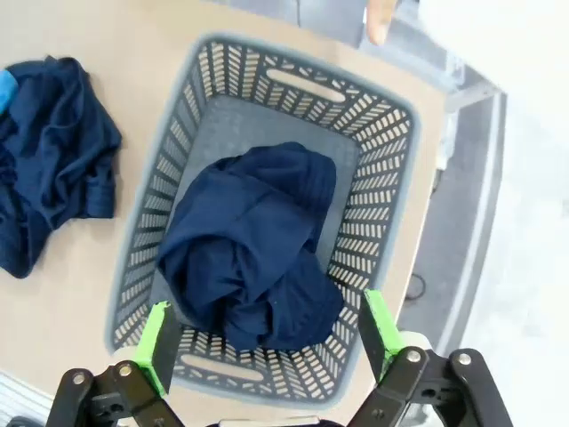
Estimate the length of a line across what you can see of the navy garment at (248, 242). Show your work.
True size ≈ 19.4 cm
Edge pixels: (243, 155), (254, 347)
Size in pixels = sqrt((254 - 243)^2 + (347 - 155)^2) = 192 px
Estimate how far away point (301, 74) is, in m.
0.29
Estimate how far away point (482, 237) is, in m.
1.41
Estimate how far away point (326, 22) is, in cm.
132.1
